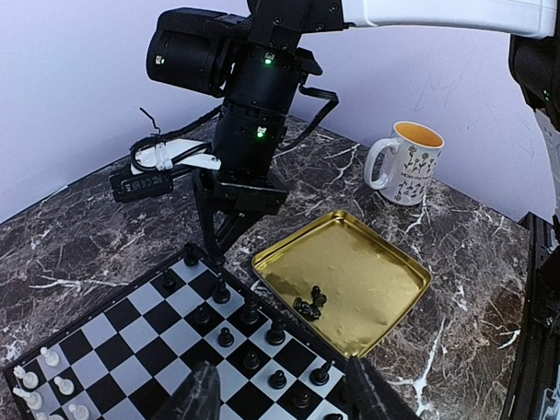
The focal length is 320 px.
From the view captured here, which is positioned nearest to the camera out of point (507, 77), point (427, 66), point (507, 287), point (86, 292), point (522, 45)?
point (522, 45)

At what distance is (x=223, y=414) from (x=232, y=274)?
175 mm

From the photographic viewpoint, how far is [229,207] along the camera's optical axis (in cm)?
27.7

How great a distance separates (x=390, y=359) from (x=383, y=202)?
0.917ft

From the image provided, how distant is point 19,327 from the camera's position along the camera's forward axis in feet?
0.876

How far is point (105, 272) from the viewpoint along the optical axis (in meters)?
0.350

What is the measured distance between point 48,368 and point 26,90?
403mm

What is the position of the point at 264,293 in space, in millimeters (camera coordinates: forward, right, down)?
(358, -17, 96)

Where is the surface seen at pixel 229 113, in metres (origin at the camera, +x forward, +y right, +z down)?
(0.245, -0.040, -0.077)

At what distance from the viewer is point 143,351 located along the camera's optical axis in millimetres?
267

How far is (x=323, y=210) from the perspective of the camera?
480 millimetres

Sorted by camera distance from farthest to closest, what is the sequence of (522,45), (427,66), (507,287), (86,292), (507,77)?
1. (427,66)
2. (507,77)
3. (507,287)
4. (86,292)
5. (522,45)

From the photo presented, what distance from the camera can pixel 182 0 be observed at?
1.649 feet

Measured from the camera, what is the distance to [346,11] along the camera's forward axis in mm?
183

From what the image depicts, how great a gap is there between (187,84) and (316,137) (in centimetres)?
45.9

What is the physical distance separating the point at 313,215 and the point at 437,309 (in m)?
0.224

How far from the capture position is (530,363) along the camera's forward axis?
11.13 inches

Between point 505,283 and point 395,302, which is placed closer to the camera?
point 395,302

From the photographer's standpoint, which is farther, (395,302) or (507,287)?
(507,287)

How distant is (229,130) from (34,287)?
1.070 ft

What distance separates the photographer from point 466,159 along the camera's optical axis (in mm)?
591

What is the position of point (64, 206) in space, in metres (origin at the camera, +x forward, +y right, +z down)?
(0.429, -0.349, -0.005)

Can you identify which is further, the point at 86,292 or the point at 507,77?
the point at 507,77
